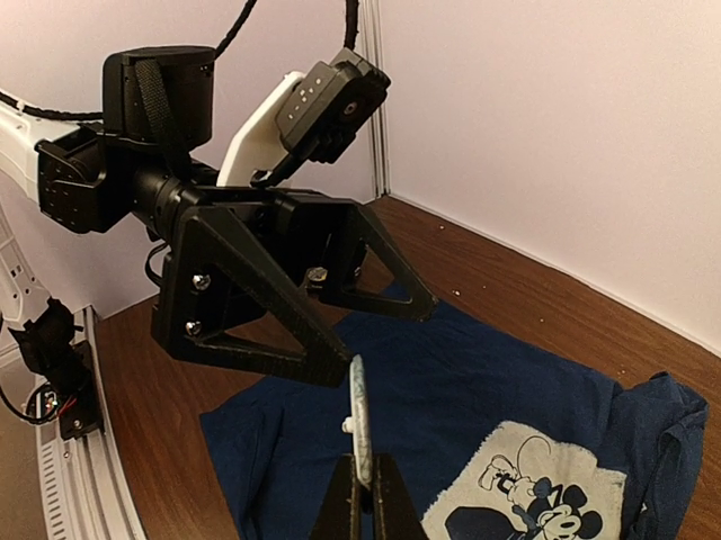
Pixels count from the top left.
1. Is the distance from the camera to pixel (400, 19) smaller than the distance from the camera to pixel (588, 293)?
No
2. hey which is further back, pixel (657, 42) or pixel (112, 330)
Looks like pixel (112, 330).
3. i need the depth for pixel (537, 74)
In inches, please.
That's 20.6 in.
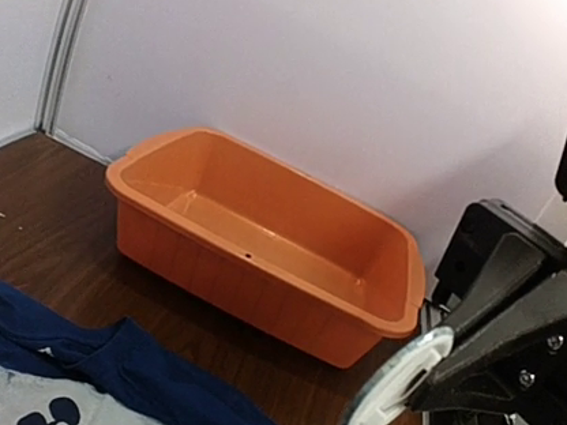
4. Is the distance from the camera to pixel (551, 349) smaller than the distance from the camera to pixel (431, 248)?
Yes
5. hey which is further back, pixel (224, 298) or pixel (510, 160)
Looks like pixel (510, 160).
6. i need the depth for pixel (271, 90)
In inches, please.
That's 26.5 in.
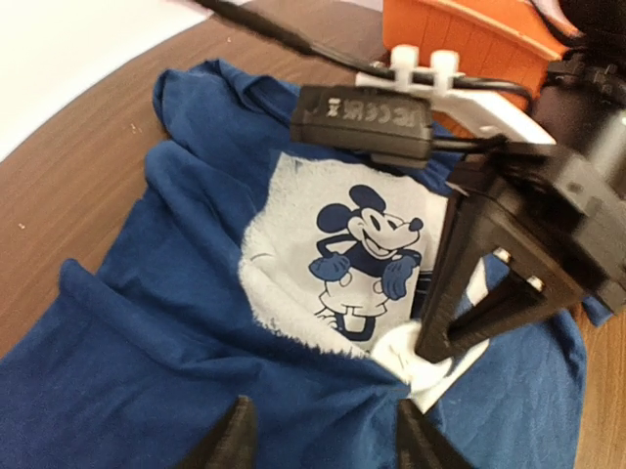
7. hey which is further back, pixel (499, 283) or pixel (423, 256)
Looks like pixel (423, 256).
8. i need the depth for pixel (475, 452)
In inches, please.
That's 6.2 in.
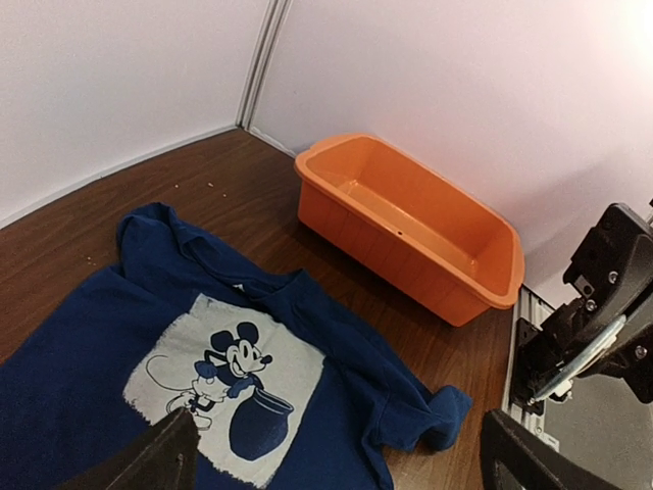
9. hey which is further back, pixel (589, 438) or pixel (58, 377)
Looks like pixel (589, 438).
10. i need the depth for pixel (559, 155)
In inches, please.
That's 20.8 in.
